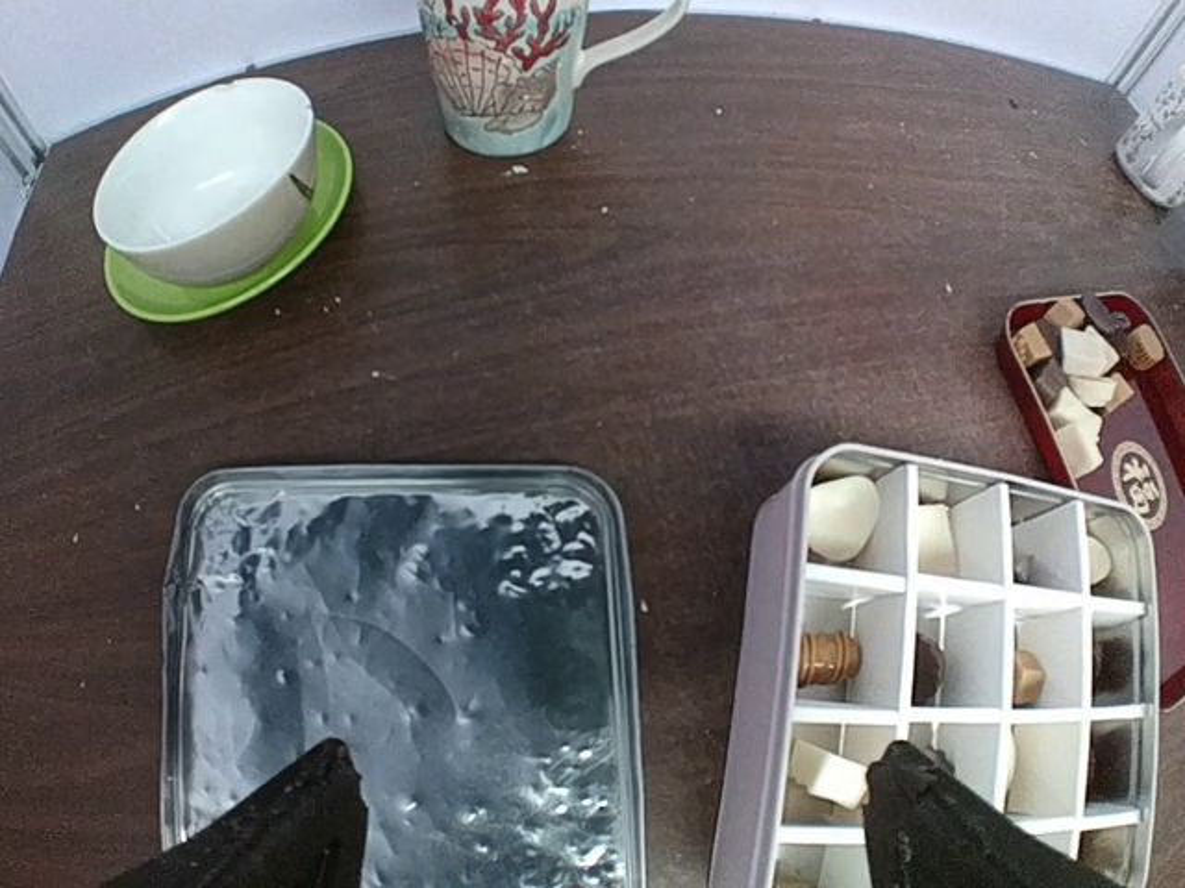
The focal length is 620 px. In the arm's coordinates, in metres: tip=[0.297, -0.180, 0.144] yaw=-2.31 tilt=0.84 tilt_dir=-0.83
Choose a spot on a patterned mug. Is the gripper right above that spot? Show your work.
Patterned mug: at (508, 60)
Where the gripper would land: (579, 748)
Gap right in the image ~ -0.045 m
Gap up in the image ~ 0.287 m
Image right, in the arm's axes = (cos(yaw), sin(yaw)) = (cos(-2.31), sin(-2.31)) = (-0.674, -0.739)
Image up, in the arm's axes = (-sin(yaw), cos(yaw)) = (0.739, -0.674)
Move = gap right * image right + gap up * image up = -0.045 * (-0.674, -0.739) + 0.287 * (0.739, -0.674) = (0.242, -0.160) m
Goal = tip + move = (0.297, -0.180) + (0.242, -0.160) = (0.539, -0.340) m
Length of the move = sqrt(0.242**2 + (-0.160)**2) = 0.290 m
Lined up (within 0.02 m)? 0.290 >= 0.02, so no
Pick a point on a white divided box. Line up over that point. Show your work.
White divided box: at (1076, 750)
Where the gripper would land: (579, 748)
Gap right in the image ~ 0.190 m
Gap up in the image ~ -0.019 m
Image right, in the arm's axes = (cos(yaw), sin(yaw)) = (cos(-2.31), sin(-2.31)) = (-0.674, -0.739)
Image up, in the arm's axes = (-sin(yaw), cos(yaw)) = (0.739, -0.674)
Move = gap right * image right + gap up * image up = 0.190 * (-0.674, -0.739) + (-0.019) * (0.739, -0.674) = (-0.142, -0.128) m
Goal = tip + move = (0.297, -0.180) + (-0.142, -0.128) = (0.155, -0.308) m
Length of the move = sqrt((-0.142)**2 + (-0.128)**2) = 0.191 m
Lined up to begin with (within 0.02 m)? 0.191 >= 0.02, so no
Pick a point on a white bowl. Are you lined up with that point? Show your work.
White bowl: at (204, 195)
Where the gripper would land: (579, 748)
Gap right in the image ~ -0.209 m
Gap up in the image ~ 0.246 m
Image right, in the arm's axes = (cos(yaw), sin(yaw)) = (cos(-2.31), sin(-2.31)) = (-0.674, -0.739)
Image up, in the arm's axes = (-sin(yaw), cos(yaw)) = (0.739, -0.674)
Move = gap right * image right + gap up * image up = -0.209 * (-0.674, -0.739) + 0.246 * (0.739, -0.674) = (0.323, -0.011) m
Goal = tip + move = (0.297, -0.180) + (0.323, -0.011) = (0.620, -0.191) m
Length of the move = sqrt(0.323**2 + (-0.011)**2) = 0.323 m
Lined up (within 0.02 m)? 0.323 >= 0.02, so no
